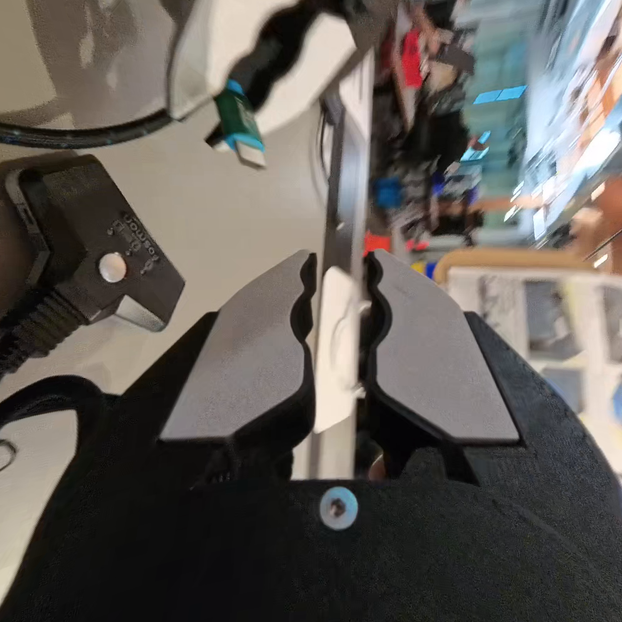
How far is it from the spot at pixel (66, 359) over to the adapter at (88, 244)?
Approx. 6.0 cm
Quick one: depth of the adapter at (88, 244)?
Approx. 16.4 cm
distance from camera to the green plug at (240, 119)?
Approx. 13.6 cm
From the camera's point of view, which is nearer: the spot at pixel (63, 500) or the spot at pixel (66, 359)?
The spot at pixel (63, 500)
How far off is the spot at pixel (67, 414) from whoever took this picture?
Approx. 18.7 cm
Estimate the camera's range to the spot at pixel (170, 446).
Approx. 6.8 cm
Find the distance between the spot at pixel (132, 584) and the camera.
Approx. 5.0 cm
